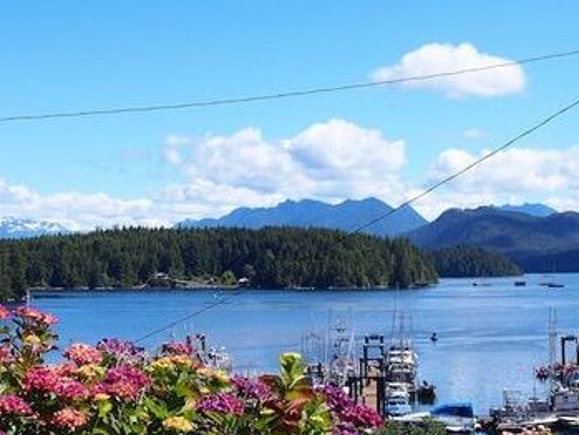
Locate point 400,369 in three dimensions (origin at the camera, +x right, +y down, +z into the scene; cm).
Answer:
(748, 1022, 6206)

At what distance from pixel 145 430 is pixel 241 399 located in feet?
1.18

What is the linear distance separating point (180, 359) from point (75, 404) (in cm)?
60

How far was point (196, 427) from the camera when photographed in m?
2.81

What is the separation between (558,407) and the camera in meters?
45.8

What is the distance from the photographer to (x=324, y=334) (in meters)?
79.2

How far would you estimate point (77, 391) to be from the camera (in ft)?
9.02

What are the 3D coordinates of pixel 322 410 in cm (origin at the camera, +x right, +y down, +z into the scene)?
(10, 58, 278)

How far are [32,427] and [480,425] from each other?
42.4m

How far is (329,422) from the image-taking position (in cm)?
280

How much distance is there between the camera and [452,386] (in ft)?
203

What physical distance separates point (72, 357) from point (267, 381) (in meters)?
0.87

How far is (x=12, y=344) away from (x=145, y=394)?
565 millimetres

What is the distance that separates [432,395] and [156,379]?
181 ft

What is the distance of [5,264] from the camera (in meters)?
71.1

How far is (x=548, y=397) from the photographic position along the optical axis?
5052 cm

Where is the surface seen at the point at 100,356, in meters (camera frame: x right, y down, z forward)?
(-0.70, 0.52, 3.61)

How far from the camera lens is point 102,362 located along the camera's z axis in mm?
3528
